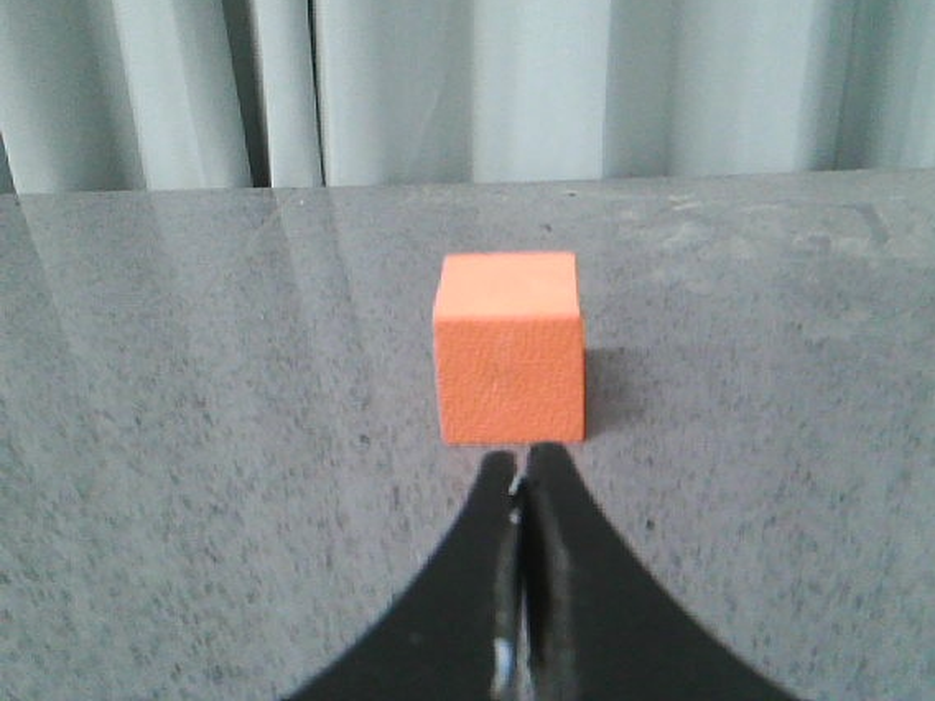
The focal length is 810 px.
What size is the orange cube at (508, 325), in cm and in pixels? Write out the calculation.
Physical size ≈ 8.2 cm
Edge pixels: (507, 254), (510, 442)
Size in pixels = sqrt((510 - 507)^2 + (442 - 254)^2) = 188 px
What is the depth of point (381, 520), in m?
0.296
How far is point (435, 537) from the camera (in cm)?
28.7
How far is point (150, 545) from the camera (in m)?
0.287
